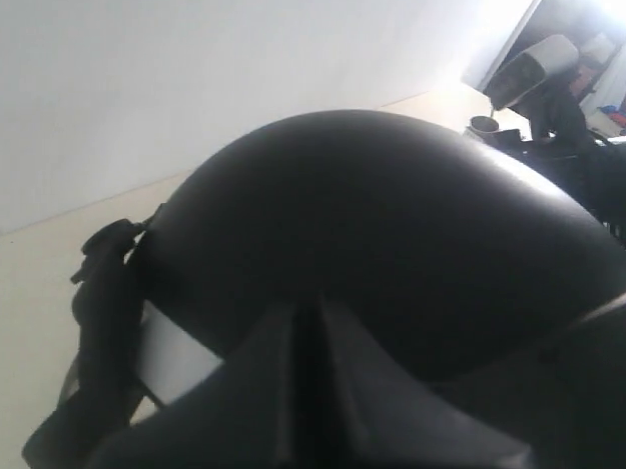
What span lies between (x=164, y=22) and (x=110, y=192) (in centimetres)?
21.9

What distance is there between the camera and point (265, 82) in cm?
69.4

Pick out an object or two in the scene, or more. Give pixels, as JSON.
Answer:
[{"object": "helmet dome", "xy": [375, 215]}]

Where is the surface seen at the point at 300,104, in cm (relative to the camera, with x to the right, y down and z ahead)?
(-2.0, -21.3, 79.9)

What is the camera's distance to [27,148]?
0.486 meters

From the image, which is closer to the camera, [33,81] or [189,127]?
[33,81]

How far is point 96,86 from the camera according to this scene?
492 mm

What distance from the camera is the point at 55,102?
0.470 meters

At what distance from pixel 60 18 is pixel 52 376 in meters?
0.321

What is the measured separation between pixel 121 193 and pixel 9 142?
6.48 inches

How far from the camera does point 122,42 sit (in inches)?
18.86

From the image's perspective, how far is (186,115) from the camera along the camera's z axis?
616 millimetres

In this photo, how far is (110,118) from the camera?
0.533 m

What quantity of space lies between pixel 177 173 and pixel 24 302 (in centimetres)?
24.8

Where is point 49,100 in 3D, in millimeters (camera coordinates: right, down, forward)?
(-248, -127, 464)

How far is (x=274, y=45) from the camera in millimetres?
658

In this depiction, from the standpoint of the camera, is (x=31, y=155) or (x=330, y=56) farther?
(x=330, y=56)
